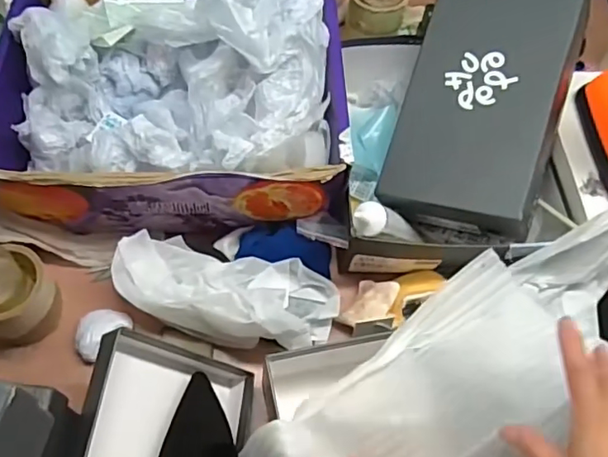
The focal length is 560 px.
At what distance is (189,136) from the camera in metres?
0.656

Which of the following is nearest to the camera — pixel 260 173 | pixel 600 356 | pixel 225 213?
pixel 600 356

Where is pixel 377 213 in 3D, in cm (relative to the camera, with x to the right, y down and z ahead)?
(7.6, -1.6, 59.6)

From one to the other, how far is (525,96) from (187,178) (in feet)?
1.206

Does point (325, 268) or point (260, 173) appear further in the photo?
point (325, 268)

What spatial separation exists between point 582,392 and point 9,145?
608mm

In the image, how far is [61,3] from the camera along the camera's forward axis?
27.80 inches

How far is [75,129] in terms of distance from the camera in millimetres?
645

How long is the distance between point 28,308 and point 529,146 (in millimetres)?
550

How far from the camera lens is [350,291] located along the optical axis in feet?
2.205

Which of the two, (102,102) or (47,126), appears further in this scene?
(102,102)

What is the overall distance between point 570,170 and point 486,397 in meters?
0.298

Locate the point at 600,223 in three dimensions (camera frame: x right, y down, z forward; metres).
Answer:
(0.305, -0.005, 0.596)

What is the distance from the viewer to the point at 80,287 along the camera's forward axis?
658 mm

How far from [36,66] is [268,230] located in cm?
31.8

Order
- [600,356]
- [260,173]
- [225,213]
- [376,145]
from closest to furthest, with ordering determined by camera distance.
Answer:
[600,356]
[260,173]
[225,213]
[376,145]

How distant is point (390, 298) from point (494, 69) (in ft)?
0.914

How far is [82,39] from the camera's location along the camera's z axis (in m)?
0.666

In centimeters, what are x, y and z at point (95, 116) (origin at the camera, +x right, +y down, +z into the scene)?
(-25.3, -13.6, 66.6)

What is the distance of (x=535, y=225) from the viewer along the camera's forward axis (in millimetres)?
703

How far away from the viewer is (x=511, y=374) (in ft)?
1.627

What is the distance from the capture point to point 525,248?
2.072 feet
